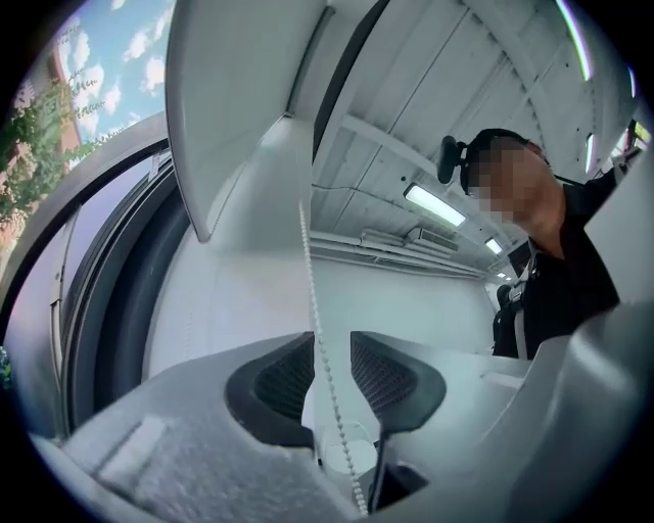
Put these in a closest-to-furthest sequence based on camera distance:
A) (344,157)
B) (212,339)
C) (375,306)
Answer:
(212,339) < (344,157) < (375,306)

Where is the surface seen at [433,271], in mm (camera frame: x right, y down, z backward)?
(2217, 216, -2828)

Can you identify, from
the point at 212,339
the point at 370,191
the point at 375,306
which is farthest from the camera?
the point at 375,306

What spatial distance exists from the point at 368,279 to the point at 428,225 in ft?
4.096

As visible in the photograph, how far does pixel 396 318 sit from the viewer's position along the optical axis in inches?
80.74

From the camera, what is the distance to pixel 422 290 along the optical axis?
253.9 cm

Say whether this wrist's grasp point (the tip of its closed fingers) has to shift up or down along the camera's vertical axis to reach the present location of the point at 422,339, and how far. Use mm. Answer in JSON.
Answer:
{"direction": "down", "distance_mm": 1158}

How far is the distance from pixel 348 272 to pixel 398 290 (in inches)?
35.35

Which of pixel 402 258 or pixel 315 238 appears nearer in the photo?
pixel 315 238

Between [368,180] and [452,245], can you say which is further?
[452,245]

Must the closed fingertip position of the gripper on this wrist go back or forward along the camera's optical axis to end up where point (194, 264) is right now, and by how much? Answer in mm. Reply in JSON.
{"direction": "forward", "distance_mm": 95}

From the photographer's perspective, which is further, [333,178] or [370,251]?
[370,251]

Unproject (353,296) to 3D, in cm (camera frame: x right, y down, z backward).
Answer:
(34.7, 47.4, -198.7)

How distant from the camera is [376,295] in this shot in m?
2.127

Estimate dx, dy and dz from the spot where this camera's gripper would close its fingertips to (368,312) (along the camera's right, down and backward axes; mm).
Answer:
(544, 627, -1842)

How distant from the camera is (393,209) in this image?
183.2 cm

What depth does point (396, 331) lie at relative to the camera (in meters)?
1.939

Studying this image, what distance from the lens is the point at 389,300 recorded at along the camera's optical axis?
7.103 feet

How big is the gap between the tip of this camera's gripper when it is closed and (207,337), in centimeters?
18.3

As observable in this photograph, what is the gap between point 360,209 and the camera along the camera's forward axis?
1.826m

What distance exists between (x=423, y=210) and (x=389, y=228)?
1.714 feet

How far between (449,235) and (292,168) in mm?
2921

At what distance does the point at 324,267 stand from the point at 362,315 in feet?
2.626

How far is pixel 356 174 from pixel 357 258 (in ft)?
3.888

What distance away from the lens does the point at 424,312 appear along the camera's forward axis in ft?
7.507

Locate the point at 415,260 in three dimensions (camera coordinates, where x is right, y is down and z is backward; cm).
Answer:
(146.8, 0.3, -235.6)

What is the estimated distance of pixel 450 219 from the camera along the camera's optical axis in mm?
1590
